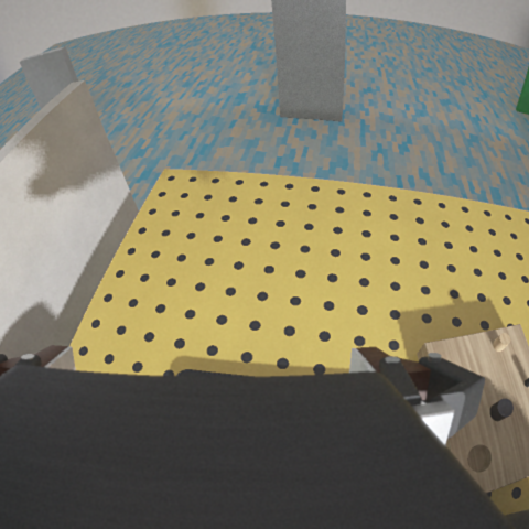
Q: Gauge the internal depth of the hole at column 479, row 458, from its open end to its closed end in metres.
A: 0.010 m
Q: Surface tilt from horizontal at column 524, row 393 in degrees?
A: 0°
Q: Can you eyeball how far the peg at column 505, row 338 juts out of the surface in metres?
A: 0.011 m
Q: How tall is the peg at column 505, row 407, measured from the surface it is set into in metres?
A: 0.011 m
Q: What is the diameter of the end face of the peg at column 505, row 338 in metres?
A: 0.009 m
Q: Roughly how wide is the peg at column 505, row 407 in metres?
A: 0.013 m
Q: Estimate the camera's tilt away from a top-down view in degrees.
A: 37°
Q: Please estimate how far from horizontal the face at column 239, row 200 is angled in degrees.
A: 0°
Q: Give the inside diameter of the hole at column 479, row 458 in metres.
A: 0.018 m
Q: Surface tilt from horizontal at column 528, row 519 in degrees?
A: 86°
